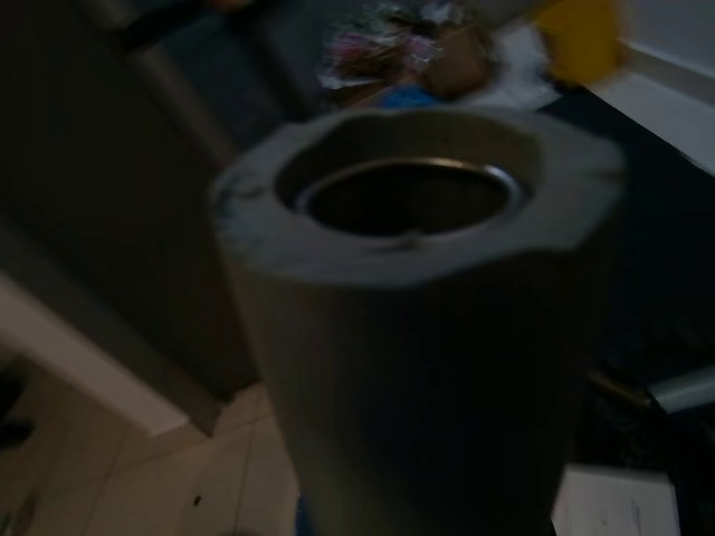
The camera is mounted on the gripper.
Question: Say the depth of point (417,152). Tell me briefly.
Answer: Close to 0.084 m.

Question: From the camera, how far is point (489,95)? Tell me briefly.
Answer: I'd estimate 1.661 m.

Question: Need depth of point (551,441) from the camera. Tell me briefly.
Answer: Depth: 0.071 m.

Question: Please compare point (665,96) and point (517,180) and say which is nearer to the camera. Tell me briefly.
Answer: Point (517,180) is nearer.

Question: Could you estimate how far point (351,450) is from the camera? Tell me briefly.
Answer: Estimated at 0.067 m.

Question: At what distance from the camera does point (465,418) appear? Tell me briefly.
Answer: It's roughly 0.061 m from the lens.

